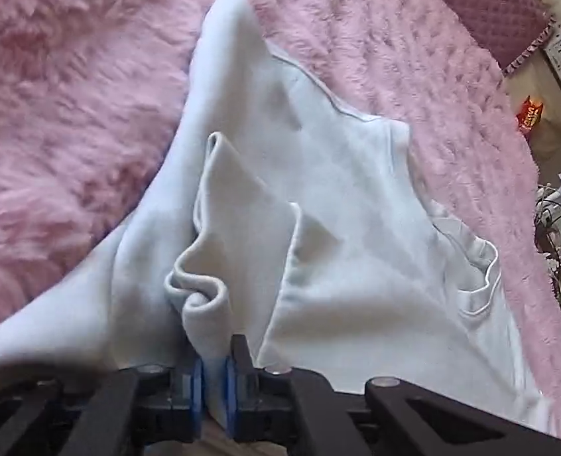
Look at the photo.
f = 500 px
Q1. If I'm looking through this camera, how far away is the spot at column 121, row 294? No need to be exact.
A1. approx. 12 centimeters

Q2. If I'm looking through this camera, how far away is the spot at column 429, row 312? No need to be exact.
A2. approx. 26 centimeters

Q3. How far does the spot at column 170, row 36 sit from the spot at column 40, row 35? No need to be exact.
A3. approx. 7 centimeters

